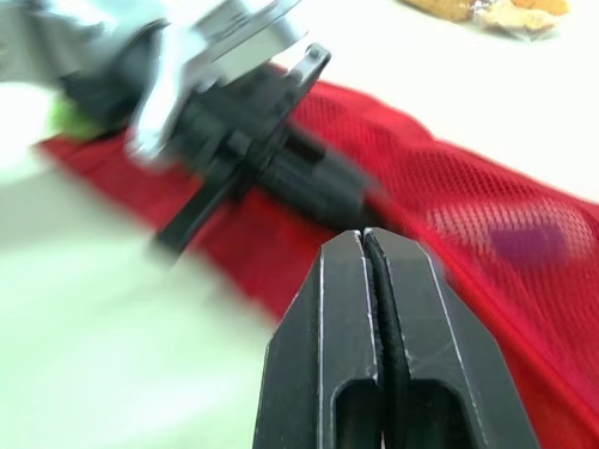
[request] Give the depth of the spot at (207, 34) relative to the camera. Use cm.
[reply] 15.7 cm
[request] Which object, the spot at (350, 244) or the spot at (350, 351), has more distance to the camera?
[reply] the spot at (350, 244)
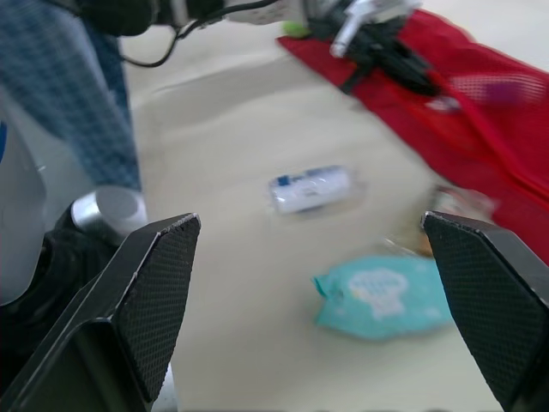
[request] Give the depth of the spot at (111, 119) relative to the camera. Use cm.
[reply] 85.1 cm
[request] Which object, the spot at (400, 322) or the spot at (250, 87), has more distance to the camera?
[reply] the spot at (250, 87)
